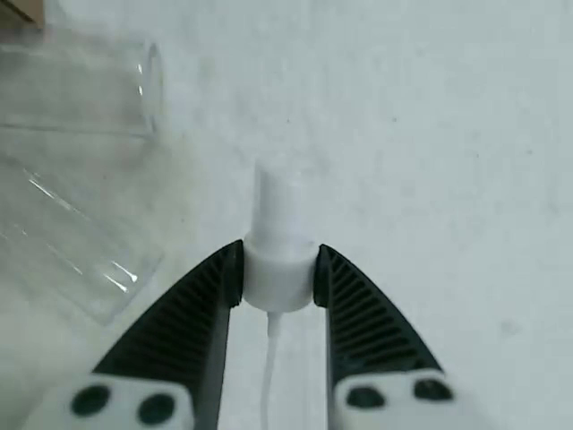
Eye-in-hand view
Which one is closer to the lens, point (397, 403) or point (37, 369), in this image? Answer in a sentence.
The closer one is point (397, 403).
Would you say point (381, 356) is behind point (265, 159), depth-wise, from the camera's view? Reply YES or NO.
NO
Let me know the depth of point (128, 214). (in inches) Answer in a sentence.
It's 8.0 inches away.
